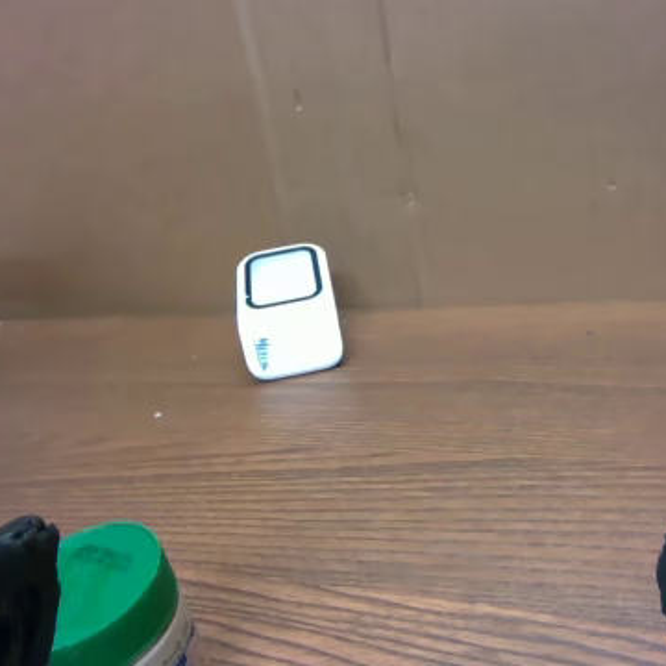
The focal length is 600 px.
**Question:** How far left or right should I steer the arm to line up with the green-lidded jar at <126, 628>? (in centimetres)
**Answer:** 9.3 centimetres left.

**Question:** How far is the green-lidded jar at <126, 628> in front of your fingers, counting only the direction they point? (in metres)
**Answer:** About 0.085 metres.

